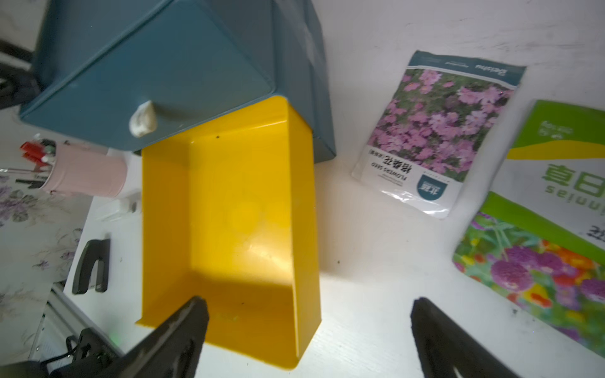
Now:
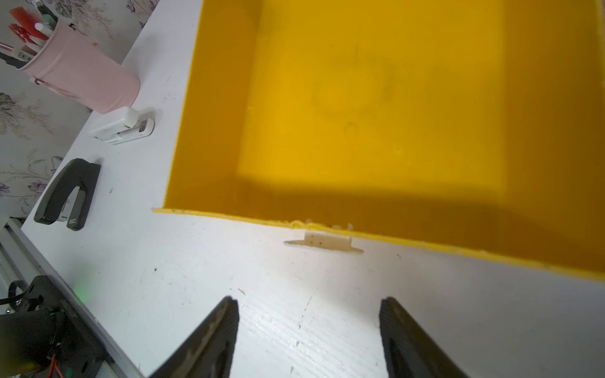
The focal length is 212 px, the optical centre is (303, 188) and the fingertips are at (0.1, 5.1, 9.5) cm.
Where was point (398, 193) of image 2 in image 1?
[270, 287]
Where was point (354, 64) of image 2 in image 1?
[243, 198]
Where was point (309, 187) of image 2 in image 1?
[229, 282]
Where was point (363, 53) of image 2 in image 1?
[247, 192]
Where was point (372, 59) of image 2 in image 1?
[252, 197]
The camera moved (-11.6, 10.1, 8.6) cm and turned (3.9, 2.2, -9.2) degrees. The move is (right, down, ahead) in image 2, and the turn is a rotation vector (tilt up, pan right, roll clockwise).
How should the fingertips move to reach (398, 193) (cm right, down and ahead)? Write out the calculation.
Match in image 1: (270, 287)
Lens distortion: small
With the camera's turn undone = (270, 287) rotated by (-3.9, -2.2, 9.2) degrees = (243, 298)
Shift in x = 243 − 398 = -155 px
Pixels from centre = 243 − 303 = -60 px
Depth = (focal length × move right − pixels from centre × move ahead) ÷ shift = (212 × (-11.6) − (-60) × 8.6) ÷ (-155) = (-2459.2 − (-516)) ÷ (-155) = -1943.2 ÷ (-155) = 12.5 cm
Right of the camera = (x − centre x) × depth ÷ focal length = (398 − 303) × 12.5 ÷ 212 = 5.6 cm
Down from the camera = (y − centre y) × depth ÷ focal length = (193 − 188) × 12.5 ÷ 212 = 0.3 cm
From the fingertips = (right, down, depth) − fingertips = (5.6, 0.3, 12.5) − (0.1, 5.1, 9.5) = (5.5, -4.8, 3.0) cm
Would the fingertips close on that exact spot? no
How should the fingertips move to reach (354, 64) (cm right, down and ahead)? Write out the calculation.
Match in image 1: (243, 198)
Lens distortion: small
With the camera's turn undone = (243, 198) rotated by (-3.9, -2.2, 9.2) degrees = (232, 202)
Shift in y = 202 − 64 = 138 px
Pixels from centre = 202 − 188 = 14 px
Depth = (focal length × move down − pixels from centre × move ahead) ÷ shift = (212 × 10.1 − 14 × 8.6) ÷ 138 = (2141.2 − 120.4) ÷ 138 = 2020.8 ÷ 138 = 14.6 cm
Right of the camera ≈ 3.5 cm
Down from the camera ≈ -8.0 cm
From the fingertips = (right, down, depth) − fingertips = (3.5, -8.0, 14.6) − (0.1, 5.1, 9.5) = (3.4, -13.1, 5.1) cm
Would the fingertips close on that exact spot? no
